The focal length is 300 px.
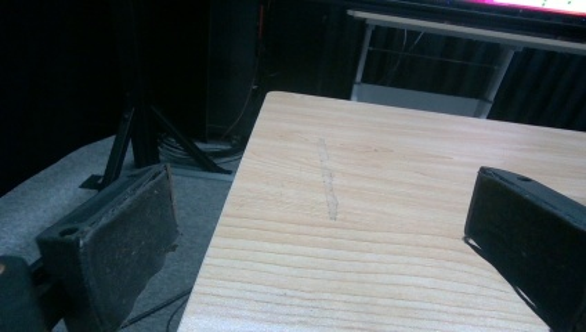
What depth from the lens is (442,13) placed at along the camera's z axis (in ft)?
4.052
